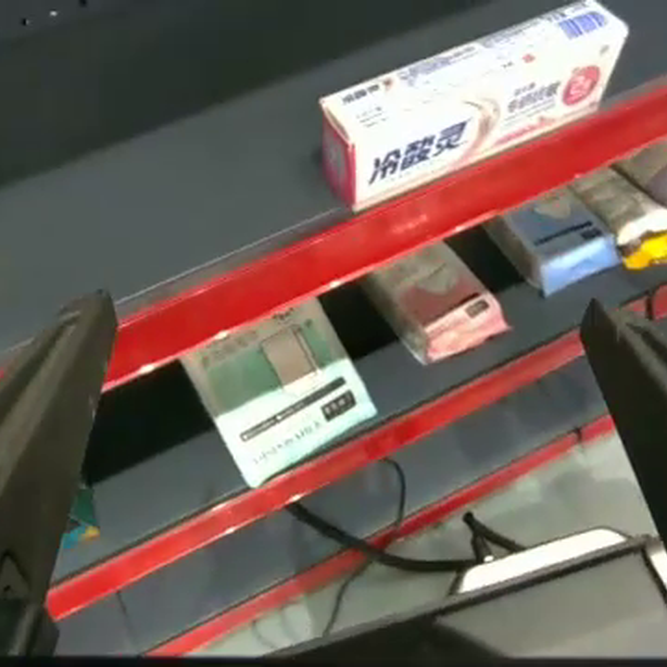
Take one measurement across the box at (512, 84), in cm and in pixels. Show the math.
Real size ≈ 19.2 cm
Endpoints: (324, 160), (623, 40)
Apparent size = sqrt((623 - 324)^2 + (160 - 40)^2) = 322 px
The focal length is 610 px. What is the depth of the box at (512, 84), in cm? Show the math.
Distance = focal length * real size / apparent size = 610 * 19.2 / 322 = 36.4 cm
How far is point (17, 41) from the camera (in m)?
0.471
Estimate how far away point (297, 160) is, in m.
0.403
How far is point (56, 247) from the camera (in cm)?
37.8
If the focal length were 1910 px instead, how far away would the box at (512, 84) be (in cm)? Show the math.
Distance = focal length * real size / apparent size = 1910 * 19.2 / 322 = 113.9 cm
